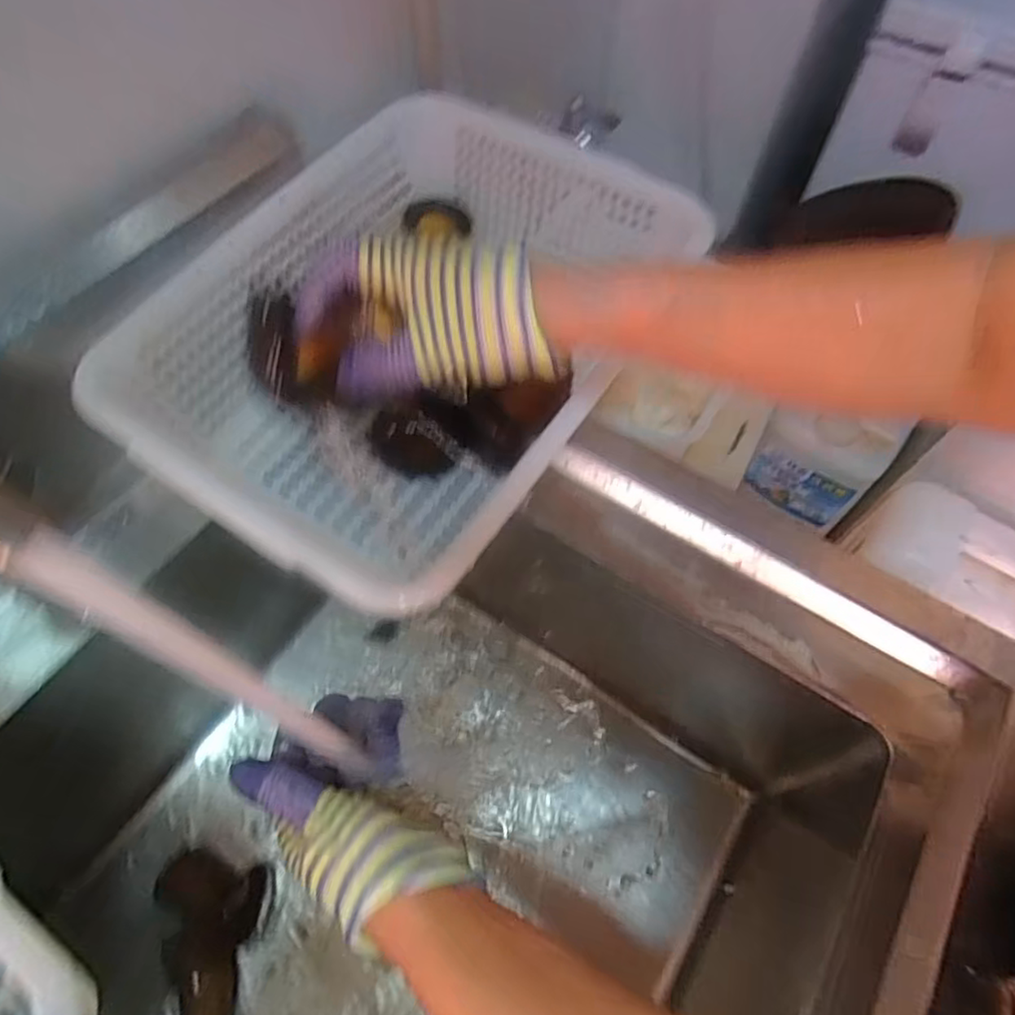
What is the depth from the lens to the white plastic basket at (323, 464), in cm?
48.9
